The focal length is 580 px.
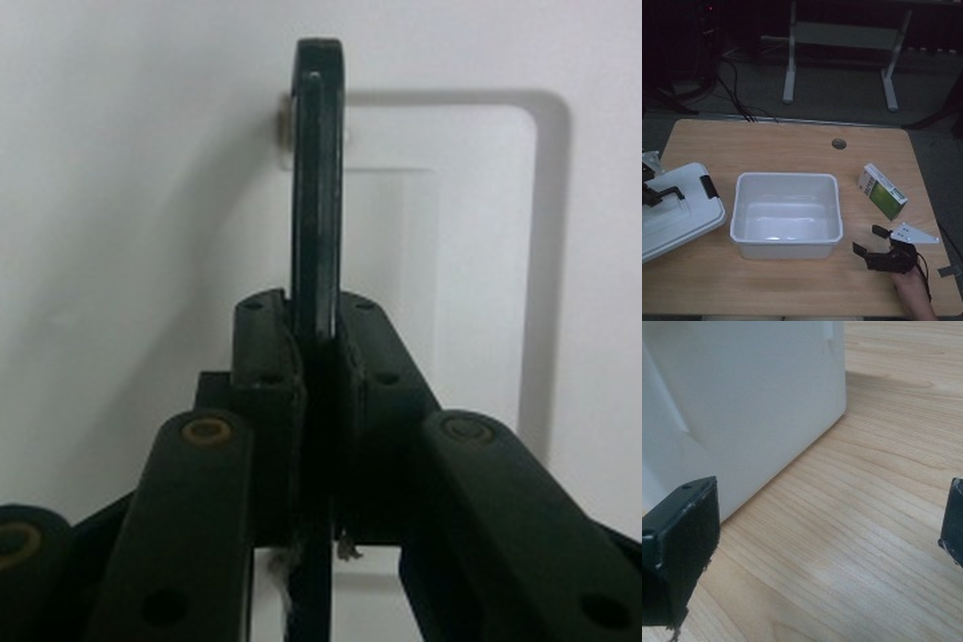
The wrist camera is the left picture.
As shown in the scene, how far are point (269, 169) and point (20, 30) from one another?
72 mm

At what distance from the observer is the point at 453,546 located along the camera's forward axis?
0.064 metres

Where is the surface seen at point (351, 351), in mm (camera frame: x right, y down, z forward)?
(4, 4, 85)

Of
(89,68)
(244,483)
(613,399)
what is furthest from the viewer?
(613,399)

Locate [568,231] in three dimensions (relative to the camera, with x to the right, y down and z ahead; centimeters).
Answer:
(6.3, -2.3, 15.7)

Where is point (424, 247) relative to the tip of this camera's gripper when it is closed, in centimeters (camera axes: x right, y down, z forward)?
(3.1, -2.7, 4.3)

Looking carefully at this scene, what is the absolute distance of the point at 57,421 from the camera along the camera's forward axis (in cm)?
15.6

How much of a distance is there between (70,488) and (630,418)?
15.7 centimetres

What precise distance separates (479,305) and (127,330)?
0.096 m

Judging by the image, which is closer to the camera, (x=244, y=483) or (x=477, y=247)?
(x=244, y=483)

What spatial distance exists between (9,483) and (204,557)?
13.4cm

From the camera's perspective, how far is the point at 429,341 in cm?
16.3

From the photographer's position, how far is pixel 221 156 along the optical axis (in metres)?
0.145

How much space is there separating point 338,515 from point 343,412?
0.014 m

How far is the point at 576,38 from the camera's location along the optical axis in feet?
0.473

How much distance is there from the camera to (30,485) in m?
0.159

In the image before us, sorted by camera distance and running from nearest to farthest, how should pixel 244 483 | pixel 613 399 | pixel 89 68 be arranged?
pixel 244 483, pixel 89 68, pixel 613 399

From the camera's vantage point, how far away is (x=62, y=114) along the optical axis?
141mm

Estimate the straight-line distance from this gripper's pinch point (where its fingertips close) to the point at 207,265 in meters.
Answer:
0.050

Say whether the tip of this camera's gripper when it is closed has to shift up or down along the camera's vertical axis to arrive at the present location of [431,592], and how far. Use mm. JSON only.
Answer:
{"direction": "down", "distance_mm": 24}

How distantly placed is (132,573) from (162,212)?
112mm

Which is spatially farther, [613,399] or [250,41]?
[613,399]

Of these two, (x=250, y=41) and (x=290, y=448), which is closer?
(x=290, y=448)

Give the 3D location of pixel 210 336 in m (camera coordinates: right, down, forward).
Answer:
(-0.030, 0.004, 0.156)

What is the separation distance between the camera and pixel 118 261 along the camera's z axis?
14.9cm

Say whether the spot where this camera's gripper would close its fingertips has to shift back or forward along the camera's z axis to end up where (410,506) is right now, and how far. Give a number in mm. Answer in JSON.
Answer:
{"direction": "back", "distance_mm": 38}

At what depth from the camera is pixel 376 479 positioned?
0.257 feet
